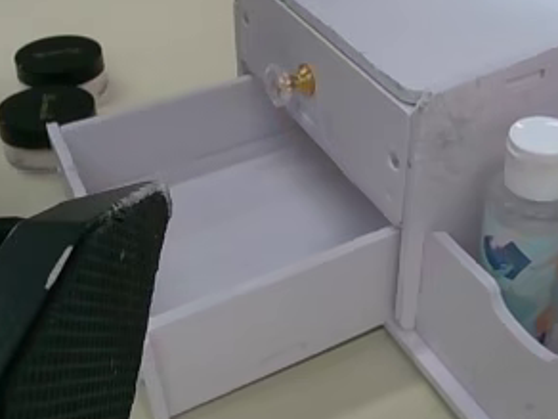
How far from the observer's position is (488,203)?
25.9cm

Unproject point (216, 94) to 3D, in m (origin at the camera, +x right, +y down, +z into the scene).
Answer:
(-0.030, -0.056, 0.367)

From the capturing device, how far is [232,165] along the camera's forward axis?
38.9 centimetres

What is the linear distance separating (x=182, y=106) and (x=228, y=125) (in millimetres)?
27

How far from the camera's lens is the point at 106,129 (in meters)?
0.354

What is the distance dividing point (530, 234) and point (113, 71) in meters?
0.347

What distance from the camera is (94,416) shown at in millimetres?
79

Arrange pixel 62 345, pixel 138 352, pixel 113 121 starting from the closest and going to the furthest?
1. pixel 62 345
2. pixel 138 352
3. pixel 113 121

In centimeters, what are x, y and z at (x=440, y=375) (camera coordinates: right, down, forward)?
(6.0, 6.2, 28.3)

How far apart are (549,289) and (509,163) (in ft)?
0.154

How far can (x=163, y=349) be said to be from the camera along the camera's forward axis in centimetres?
26.6

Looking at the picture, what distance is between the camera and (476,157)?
0.266 m

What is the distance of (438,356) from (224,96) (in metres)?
0.164

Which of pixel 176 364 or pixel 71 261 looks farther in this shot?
pixel 176 364

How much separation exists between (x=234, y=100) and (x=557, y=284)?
185mm

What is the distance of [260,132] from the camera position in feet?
1.272

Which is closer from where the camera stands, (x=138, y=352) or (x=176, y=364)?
(x=138, y=352)

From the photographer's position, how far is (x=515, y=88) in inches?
10.09

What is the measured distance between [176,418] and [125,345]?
0.698ft

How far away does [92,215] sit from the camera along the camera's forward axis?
3.15 inches

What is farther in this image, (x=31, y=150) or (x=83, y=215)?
(x=31, y=150)

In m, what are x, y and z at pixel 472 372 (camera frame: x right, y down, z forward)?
(0.068, 0.057, 0.266)

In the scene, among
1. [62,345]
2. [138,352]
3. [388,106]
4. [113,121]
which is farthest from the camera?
[113,121]
